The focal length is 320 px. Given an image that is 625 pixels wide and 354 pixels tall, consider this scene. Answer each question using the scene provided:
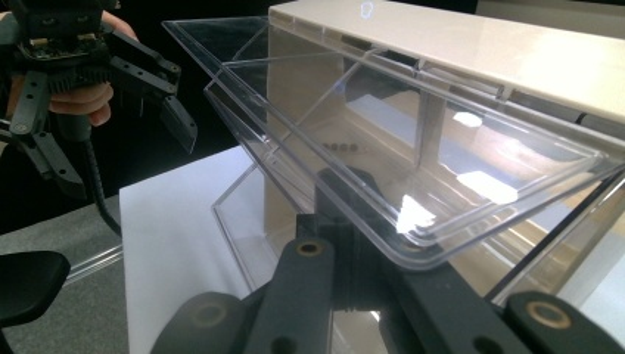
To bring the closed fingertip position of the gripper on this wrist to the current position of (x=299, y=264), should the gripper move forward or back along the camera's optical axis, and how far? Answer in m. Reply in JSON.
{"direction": "back", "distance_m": 0.047}

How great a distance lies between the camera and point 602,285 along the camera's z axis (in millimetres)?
308

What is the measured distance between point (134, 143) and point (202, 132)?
266 mm

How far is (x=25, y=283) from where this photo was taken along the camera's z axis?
35.7cm

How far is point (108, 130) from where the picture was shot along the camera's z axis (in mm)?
1186

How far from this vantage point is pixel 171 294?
35.8 centimetres

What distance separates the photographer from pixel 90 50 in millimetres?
222

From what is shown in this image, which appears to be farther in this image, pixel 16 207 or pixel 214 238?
pixel 16 207

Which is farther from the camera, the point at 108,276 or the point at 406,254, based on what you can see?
the point at 108,276

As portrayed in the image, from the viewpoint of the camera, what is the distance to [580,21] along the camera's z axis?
1226 millimetres

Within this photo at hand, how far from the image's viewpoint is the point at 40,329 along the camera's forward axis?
1120 millimetres

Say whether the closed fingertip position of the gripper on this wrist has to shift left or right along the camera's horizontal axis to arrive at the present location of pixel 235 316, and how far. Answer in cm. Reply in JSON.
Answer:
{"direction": "left", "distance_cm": 2.2}

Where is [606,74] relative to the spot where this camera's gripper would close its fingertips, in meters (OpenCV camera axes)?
(0.095, -0.043, 0.000)

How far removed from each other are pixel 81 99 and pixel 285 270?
26.6 cm

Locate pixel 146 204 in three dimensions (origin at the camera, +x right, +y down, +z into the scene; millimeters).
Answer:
(-251, 42, 485)

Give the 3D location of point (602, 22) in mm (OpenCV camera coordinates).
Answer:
(1069, -567, 1177)

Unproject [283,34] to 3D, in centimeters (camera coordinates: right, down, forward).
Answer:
(-2.2, -11.2, 25.2)

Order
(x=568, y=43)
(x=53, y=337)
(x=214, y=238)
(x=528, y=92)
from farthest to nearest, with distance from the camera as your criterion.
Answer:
(x=53, y=337) → (x=214, y=238) → (x=568, y=43) → (x=528, y=92)

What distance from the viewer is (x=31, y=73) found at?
0.199 metres

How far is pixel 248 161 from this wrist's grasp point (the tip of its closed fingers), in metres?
0.447

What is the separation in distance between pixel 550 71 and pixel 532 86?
15mm

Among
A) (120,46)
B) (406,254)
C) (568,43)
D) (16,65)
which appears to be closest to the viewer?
(406,254)

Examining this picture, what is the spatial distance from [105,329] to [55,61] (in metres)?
1.195

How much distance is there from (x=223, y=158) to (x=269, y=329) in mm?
534

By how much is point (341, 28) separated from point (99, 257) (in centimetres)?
153.1

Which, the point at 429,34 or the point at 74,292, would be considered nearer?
the point at 429,34

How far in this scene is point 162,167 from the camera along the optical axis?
1373mm
